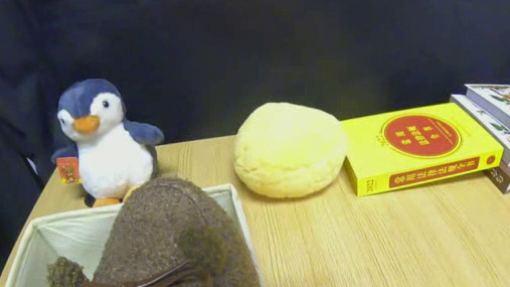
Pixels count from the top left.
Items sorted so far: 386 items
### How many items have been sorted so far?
386 items

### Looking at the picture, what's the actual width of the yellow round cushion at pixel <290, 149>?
It measures about 0.159 metres.

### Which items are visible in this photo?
The photo shows a plush penguin, a pale yellow rounded object, several books, and a light-coloured bin holding a brown fuzzy item, with a wooden-looking table beneath.

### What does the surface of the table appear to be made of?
It appears to be made of light-coloured wood or a wood-grain laminate.

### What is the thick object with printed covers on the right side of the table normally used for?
It is normally used for reading and looking up information.

